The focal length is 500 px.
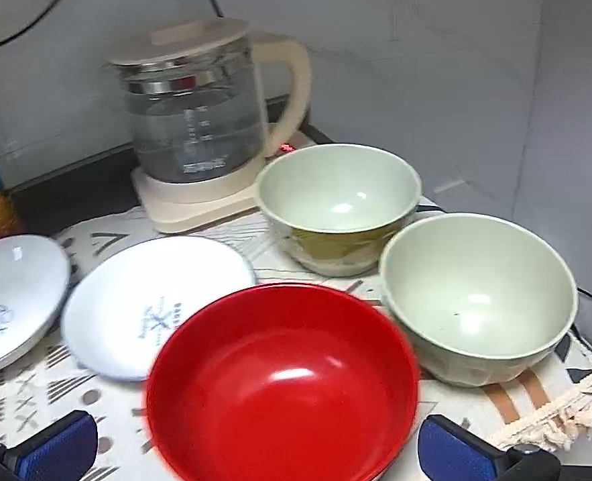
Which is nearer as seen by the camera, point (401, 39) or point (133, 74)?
point (133, 74)

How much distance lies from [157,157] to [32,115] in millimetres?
196

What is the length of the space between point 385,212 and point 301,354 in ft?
0.620

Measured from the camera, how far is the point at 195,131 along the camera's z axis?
47.0cm

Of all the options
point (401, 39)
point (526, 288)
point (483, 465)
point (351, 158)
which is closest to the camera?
point (483, 465)

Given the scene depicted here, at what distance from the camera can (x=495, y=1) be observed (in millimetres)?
767

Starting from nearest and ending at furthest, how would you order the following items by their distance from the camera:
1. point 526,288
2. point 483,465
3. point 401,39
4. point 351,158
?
point 483,465, point 526,288, point 351,158, point 401,39

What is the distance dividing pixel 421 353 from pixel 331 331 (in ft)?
0.209

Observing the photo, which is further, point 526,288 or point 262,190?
point 262,190

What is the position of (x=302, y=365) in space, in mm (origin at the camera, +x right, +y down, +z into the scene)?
(5, 87, 342)

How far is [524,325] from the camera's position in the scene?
0.368 meters

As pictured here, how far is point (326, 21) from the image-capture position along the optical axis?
0.656m

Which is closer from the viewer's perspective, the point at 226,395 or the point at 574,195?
the point at 226,395

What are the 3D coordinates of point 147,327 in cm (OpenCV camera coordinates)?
(-12.8, 7.4, 41.4)

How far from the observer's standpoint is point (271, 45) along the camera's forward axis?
1.622 ft

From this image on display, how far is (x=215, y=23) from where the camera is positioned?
19.30 inches

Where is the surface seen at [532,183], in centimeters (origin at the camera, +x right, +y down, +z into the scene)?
(53.4, -13.9, 103.6)

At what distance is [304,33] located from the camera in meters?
0.653

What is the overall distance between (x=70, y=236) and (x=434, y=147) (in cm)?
64.6

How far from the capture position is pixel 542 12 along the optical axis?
32.60 inches

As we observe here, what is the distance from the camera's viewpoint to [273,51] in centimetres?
49.7

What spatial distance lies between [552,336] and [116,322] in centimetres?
35.7

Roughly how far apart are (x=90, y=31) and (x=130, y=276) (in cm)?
30.5
